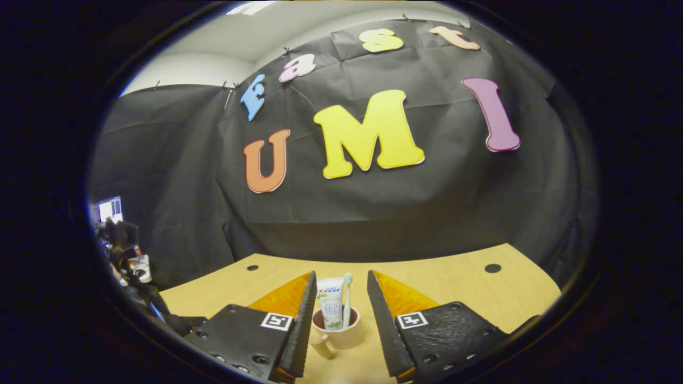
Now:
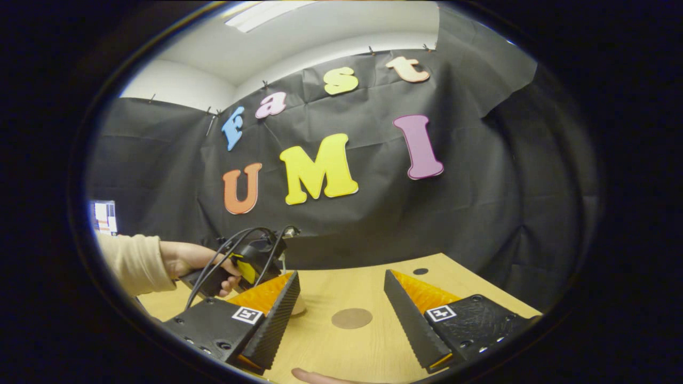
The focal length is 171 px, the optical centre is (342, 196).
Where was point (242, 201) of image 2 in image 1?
[267, 177]
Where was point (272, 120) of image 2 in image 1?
[301, 81]
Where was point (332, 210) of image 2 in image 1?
[388, 186]
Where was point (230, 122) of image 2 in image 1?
[249, 91]
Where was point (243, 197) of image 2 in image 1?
[268, 172]
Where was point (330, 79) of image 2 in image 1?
[367, 39]
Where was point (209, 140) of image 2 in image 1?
[227, 113]
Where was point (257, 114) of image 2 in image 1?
[281, 78]
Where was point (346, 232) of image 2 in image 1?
[407, 215]
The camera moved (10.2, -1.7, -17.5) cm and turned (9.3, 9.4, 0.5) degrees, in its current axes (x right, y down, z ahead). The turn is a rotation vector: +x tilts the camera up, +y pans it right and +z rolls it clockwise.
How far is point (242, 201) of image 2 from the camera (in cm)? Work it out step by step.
Same point in image 1: (267, 177)
Lens distortion: too large to triangulate
Estimated depth ≈ 83.9 cm
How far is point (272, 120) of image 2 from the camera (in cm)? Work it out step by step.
Same point in image 1: (301, 81)
Lens distortion: too large to triangulate
Estimated depth ≈ 87.8 cm
